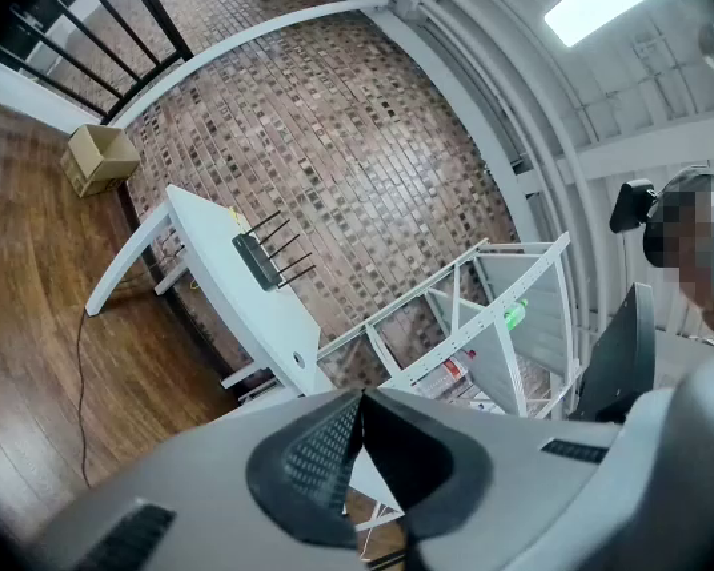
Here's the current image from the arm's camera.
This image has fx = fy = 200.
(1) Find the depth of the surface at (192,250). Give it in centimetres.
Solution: roughly 50.1 centimetres
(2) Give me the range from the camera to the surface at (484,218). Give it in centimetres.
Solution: roughly 126.9 centimetres
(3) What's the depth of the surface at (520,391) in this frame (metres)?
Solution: roughly 0.768 metres
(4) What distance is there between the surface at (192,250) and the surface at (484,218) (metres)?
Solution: roughly 1.649 metres
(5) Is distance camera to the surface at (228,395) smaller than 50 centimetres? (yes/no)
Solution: no
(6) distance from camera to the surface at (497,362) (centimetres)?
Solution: roughly 79.6 centimetres
